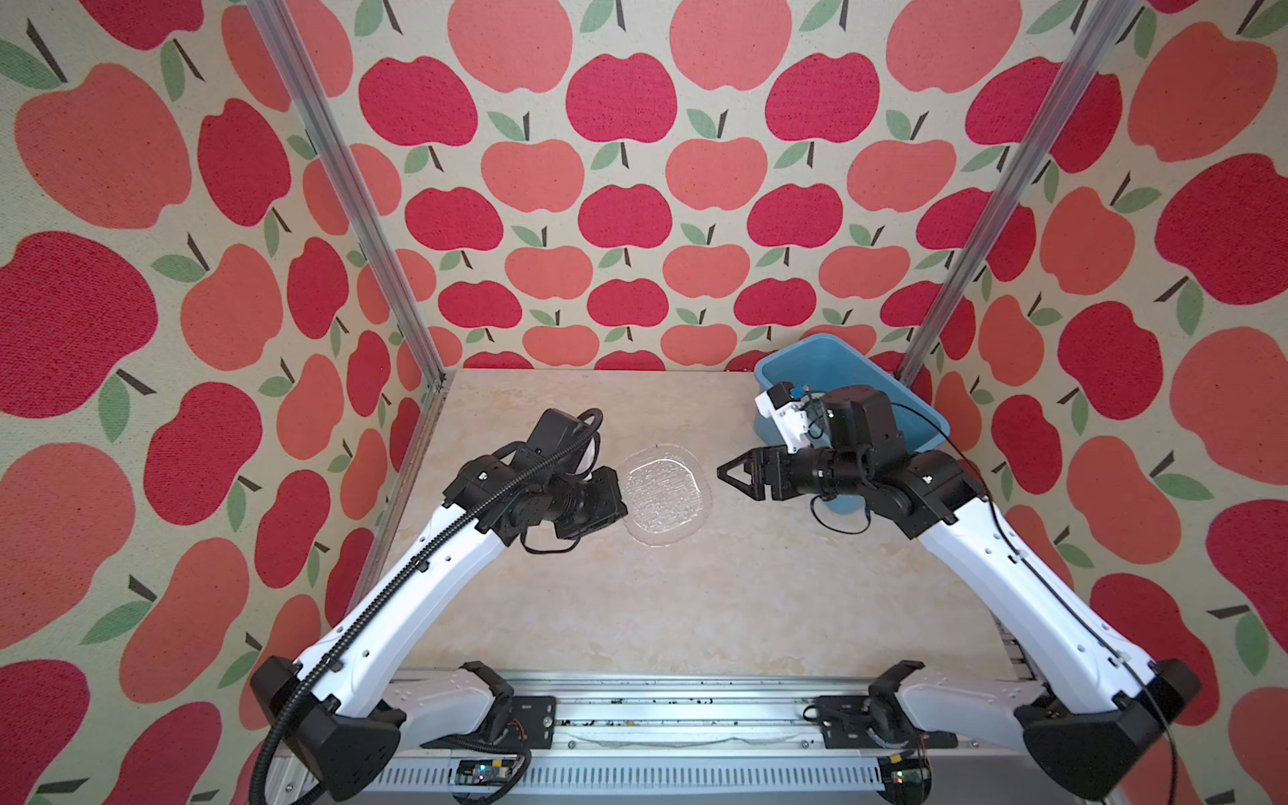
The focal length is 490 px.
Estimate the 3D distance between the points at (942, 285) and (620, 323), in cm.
71.6
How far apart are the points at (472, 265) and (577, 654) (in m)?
0.797
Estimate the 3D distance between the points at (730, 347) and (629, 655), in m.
0.739
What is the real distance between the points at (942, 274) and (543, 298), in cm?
86.8
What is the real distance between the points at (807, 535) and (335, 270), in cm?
101.8
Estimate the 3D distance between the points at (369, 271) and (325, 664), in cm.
84.2
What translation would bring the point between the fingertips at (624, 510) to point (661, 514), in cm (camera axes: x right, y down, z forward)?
5.5, 0.8, 1.1
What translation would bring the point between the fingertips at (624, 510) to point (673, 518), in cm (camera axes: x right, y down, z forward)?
7.2, 1.4, 1.2
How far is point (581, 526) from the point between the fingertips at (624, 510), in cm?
10.4
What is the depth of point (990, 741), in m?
0.531
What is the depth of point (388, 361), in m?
1.077
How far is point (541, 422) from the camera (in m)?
0.540
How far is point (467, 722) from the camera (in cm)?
61.4
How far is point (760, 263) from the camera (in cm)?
105.1
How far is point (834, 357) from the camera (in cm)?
104.9
